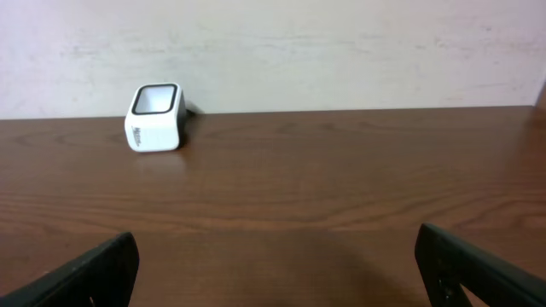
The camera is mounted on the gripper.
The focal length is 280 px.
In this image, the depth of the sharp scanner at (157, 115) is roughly 45.5 cm.
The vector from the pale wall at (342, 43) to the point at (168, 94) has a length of 34.2 cm.
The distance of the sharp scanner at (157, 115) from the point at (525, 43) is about 69.6 cm.
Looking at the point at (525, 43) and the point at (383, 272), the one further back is the point at (525, 43).
